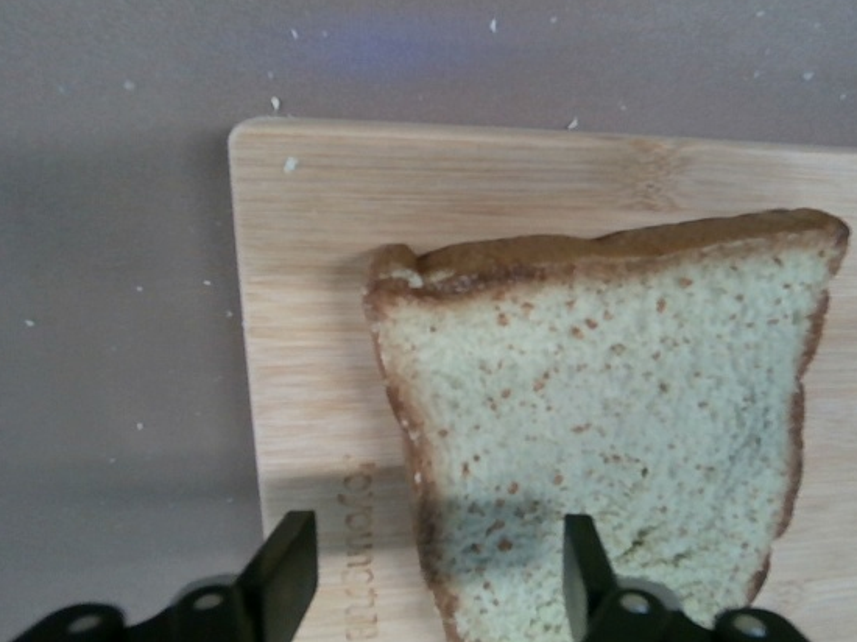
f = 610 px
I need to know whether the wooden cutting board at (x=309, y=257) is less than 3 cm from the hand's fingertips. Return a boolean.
false
